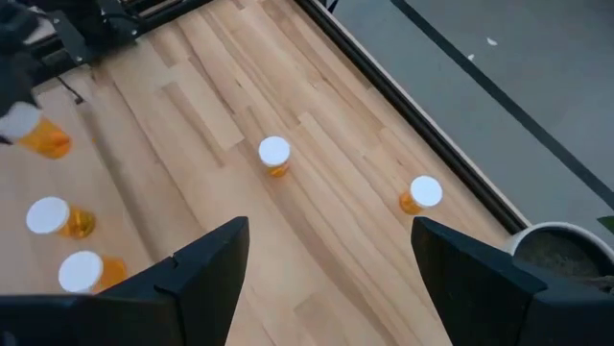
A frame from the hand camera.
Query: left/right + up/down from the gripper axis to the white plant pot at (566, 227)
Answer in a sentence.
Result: Move the gripper 29.0 cm to the right and 12.5 cm down.
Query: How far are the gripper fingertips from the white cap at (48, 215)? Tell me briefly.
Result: I estimate 41.1 cm.
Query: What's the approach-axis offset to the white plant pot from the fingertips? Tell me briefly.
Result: It's 21.5 cm.
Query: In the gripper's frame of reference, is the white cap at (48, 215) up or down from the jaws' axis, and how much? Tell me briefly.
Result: It's 11.9 cm down.
